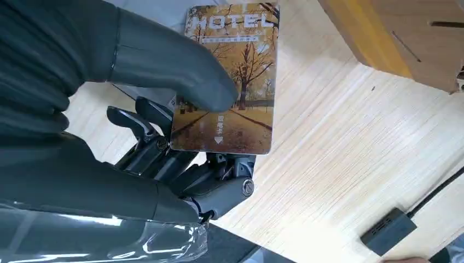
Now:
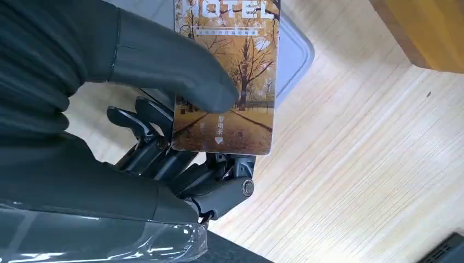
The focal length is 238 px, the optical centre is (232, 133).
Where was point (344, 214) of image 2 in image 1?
[301, 193]
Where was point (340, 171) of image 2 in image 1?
[296, 155]
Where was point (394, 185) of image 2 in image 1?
[345, 167]
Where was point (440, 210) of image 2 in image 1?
[383, 188]
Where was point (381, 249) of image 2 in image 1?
[333, 223]
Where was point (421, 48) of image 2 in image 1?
[361, 49]
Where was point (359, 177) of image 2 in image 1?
[313, 160]
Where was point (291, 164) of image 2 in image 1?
hidden
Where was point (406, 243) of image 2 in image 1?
[355, 217]
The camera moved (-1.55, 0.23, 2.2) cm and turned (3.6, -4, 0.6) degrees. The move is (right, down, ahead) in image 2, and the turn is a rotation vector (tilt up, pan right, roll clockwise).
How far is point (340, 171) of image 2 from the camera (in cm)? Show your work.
Same point in image 1: (296, 155)
Lens distortion: small
Without the rotation = (296, 155) rotated by (-3.6, 4, -0.6) degrees = (315, 170)
Disparity in x = 315 - 340 = -25 px
Pixels from centre = 315 - 232 = 83 px
Depth = (focal length · move right - pixels from centre · move ahead) / disparity = (238 · (-1.55) - 83 · 2.2) / (-25) = (-368.9 - 182.6) / (-25) = -551.5 / (-25) = 22.1 cm
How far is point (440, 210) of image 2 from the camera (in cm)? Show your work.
Same point in image 1: (383, 188)
Lens distortion: small
Without the rotation = (383, 188) rotated by (-3.6, 4, -0.6) degrees = (411, 205)
Disparity in x = 411 - 440 = -29 px
Pixels from centre = 411 - 232 = 179 px
Depth = (focal length · move right - pixels from centre · move ahead) / disparity = (238 · (-1.55) - 179 · 2.2) / (-29) = (-368.9 - 393.8) / (-29) = -762.7 / (-29) = 26.3 cm
